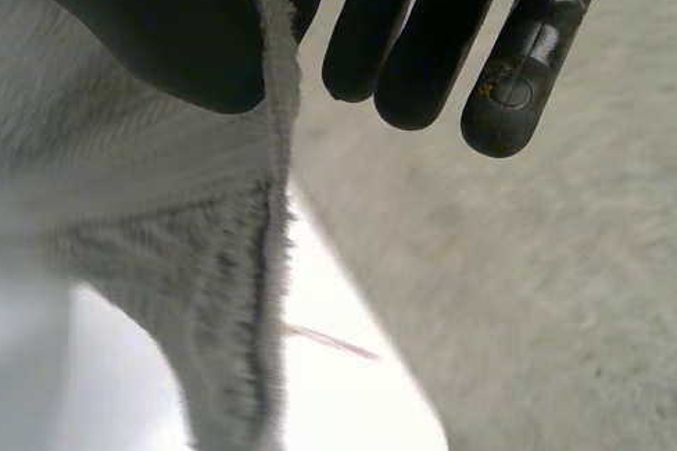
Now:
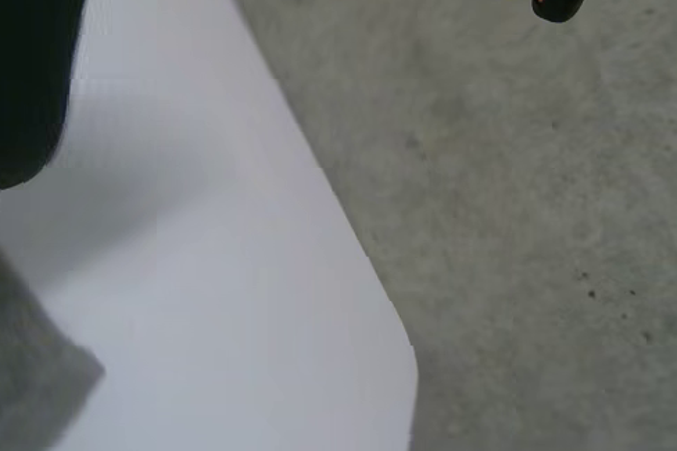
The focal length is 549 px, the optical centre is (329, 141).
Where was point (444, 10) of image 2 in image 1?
[429, 136]
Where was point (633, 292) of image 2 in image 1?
[636, 369]
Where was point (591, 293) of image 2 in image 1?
[598, 372]
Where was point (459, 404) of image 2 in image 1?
out of view
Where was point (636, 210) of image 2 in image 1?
[622, 292]
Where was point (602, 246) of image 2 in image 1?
[599, 327]
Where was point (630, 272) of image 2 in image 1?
[629, 351]
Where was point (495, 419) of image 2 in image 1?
out of view
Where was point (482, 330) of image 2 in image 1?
[505, 412]
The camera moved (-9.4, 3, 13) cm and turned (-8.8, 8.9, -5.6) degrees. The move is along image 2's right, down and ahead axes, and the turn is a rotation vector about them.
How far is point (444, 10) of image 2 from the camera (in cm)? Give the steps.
Match in image 1: (429, 136)
Lens distortion: small
Corrected for the turn = (429, 136) rotated by (8.8, -8.9, 5.6) degrees = (347, 57)
Shift in x = 347 - 444 = -97 px
Pixels from centre = 347 - 329 = 18 px
Depth = (focal length × move right - pixels from centre × move ahead) / shift = (549 × (-9.4) - 18 × 13) / (-97) = (-5160.6 - 234) / (-97) = -5394.6 / (-97) = 55.6 cm
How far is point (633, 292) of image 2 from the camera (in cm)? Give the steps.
Match in image 1: (636, 369)
Lens distortion: small
Corrected for the turn = (636, 369) rotated by (8.8, -8.9, 5.6) degrees = (504, 285)
Shift in x = 504 - 633 = -129 px
Pixels from centre = 504 - 329 = 175 px
Depth = (focal length × move right - pixels from centre × move ahead) / shift = (549 × (-9.4) - 175 × 13) / (-129) = (-5160.6 - 2275) / (-129) = -7435.6 / (-129) = 57.6 cm
